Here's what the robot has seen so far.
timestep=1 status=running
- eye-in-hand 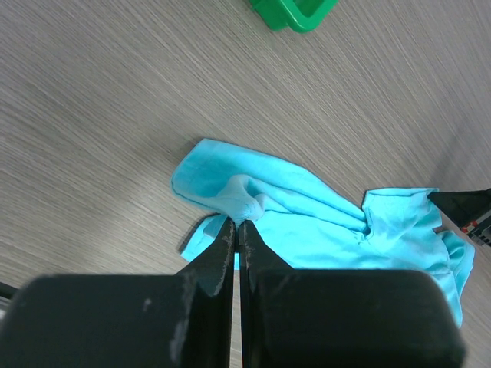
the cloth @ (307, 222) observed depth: 37.5 centimetres
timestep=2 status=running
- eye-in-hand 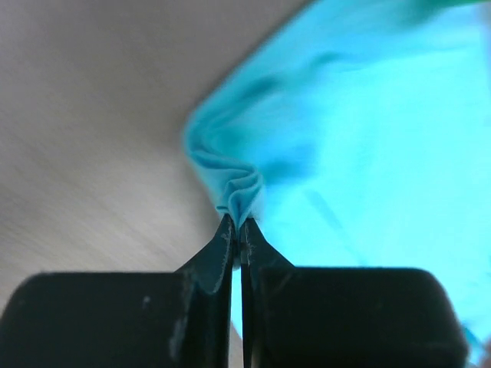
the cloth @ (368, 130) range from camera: 20.2 centimetres
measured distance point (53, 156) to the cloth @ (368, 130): 18.8 centimetres
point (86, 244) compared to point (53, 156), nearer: point (53, 156)
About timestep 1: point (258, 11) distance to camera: 31.3 centimetres
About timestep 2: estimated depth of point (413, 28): 17.3 centimetres
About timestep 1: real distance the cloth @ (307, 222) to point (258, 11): 24.5 centimetres
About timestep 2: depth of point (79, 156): 15.2 centimetres
